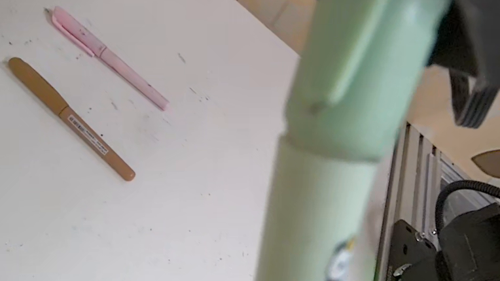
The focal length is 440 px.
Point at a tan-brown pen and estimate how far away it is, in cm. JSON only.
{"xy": [24, 72], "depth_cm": 37.9}
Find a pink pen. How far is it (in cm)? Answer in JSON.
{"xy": [59, 17], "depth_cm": 42.9}
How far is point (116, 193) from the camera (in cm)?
38.2
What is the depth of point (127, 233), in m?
0.370
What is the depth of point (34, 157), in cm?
35.7
